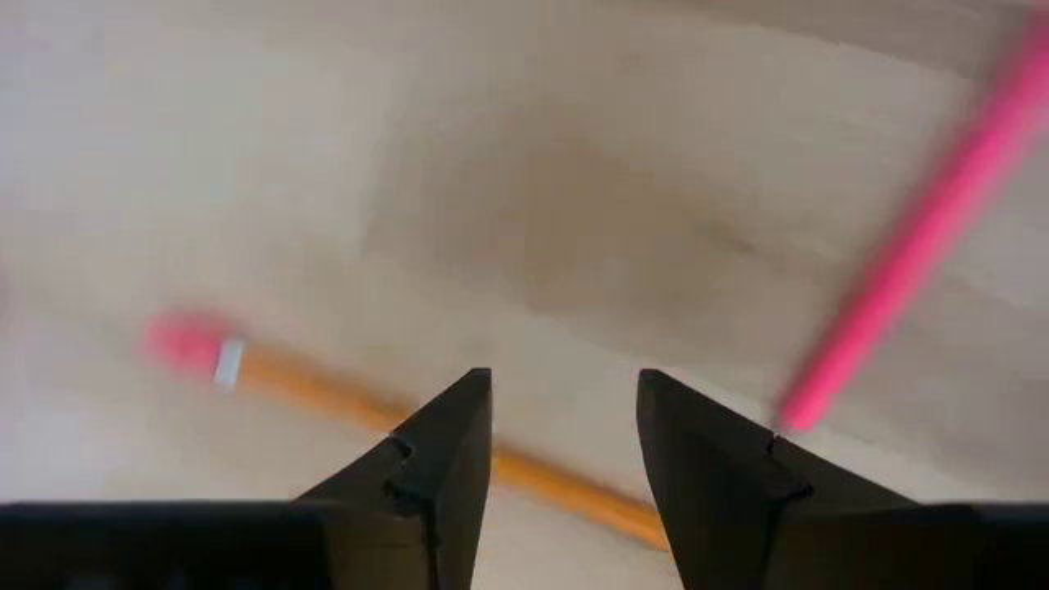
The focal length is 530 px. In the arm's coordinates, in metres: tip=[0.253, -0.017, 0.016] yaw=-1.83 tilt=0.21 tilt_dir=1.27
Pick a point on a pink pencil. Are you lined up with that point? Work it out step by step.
Pink pencil: pixel (989, 153)
Going straight down, the gripper lands at: (583, 342)
Offset right in the picture ≈ 0.077 m
Offset up in the picture ≈ 0.046 m
Picture right, in the arm's axes = (cos(yaw), sin(yaw)) = (cos(-1.83), sin(-1.83)) = (-0.256, -0.967)
Picture up, in the arm's axes = (-sin(yaw), cos(yaw)) = (0.967, -0.256)
Move = offset right × picture right + offset up × picture up = 0.077 × (-0.256, -0.967) + 0.046 × (0.967, -0.256) = (0.025, -0.086) m
Target = tip + move = (0.253, -0.017) + (0.025, -0.086) = (0.278, -0.103) m
Distance to move = √(0.025² + (-0.086)²) = 0.090 m
Lined up (within 0.02 m)? 0.090 ≥ 0.02, so no
